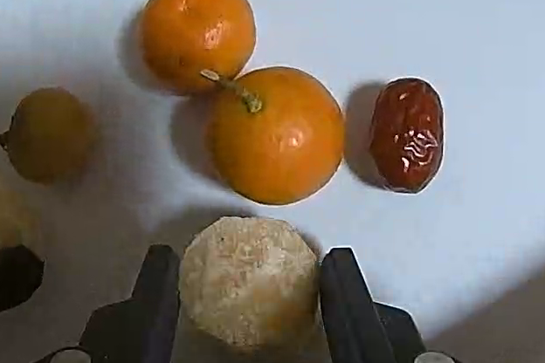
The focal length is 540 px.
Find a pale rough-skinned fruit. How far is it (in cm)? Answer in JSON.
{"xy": [250, 294], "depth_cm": 11.3}
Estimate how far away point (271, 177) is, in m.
0.12
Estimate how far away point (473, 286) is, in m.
0.12
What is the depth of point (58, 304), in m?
0.15
